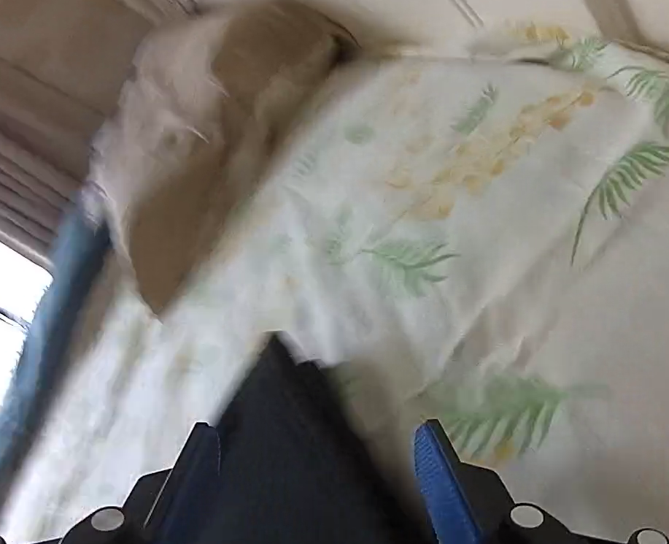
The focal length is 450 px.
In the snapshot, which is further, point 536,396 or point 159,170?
point 159,170

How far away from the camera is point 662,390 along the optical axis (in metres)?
0.10

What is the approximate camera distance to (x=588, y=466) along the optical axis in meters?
0.11

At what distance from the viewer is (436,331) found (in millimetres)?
180

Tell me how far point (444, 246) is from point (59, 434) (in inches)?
32.83

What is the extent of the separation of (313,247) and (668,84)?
0.757ft

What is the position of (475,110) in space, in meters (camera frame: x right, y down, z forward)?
(0.080, -0.094, 0.236)

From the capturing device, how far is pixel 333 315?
0.24 meters

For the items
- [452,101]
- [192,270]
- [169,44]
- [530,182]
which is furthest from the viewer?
[169,44]

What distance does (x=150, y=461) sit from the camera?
347mm

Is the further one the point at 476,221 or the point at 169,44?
the point at 169,44

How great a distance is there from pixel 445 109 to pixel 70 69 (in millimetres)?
1551

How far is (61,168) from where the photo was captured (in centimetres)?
140.1

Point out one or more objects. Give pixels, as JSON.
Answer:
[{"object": "pants", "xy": [287, 523]}]

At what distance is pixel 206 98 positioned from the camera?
0.44 m

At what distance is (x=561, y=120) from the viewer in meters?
0.18

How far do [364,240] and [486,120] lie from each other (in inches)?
3.81

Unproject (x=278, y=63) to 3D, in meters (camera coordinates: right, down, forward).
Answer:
(-0.057, -0.220, 0.431)
